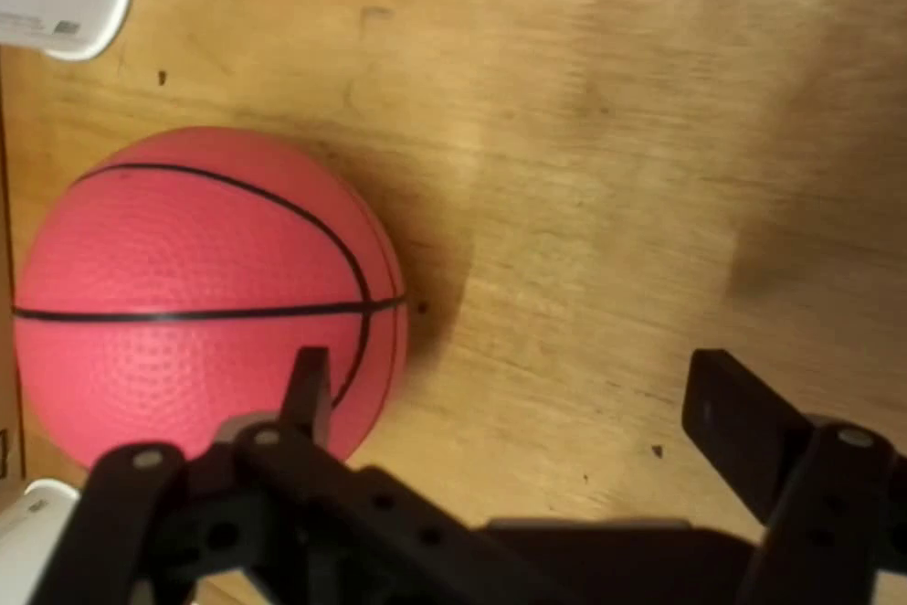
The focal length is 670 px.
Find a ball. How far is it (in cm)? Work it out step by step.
Position in the image: (190, 249)
Edge pixels: (16, 304), (405, 286)
Size in pixels = √((405 − 16)² + (304 − 286)²) = 389 px
True size ≈ 11.3 cm
Depth = focal length × true size / size in pixels = 670 × 11.3 / 389 = 19.5 cm
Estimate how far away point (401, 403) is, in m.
0.27
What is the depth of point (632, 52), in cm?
19.3
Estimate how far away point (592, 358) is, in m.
0.23
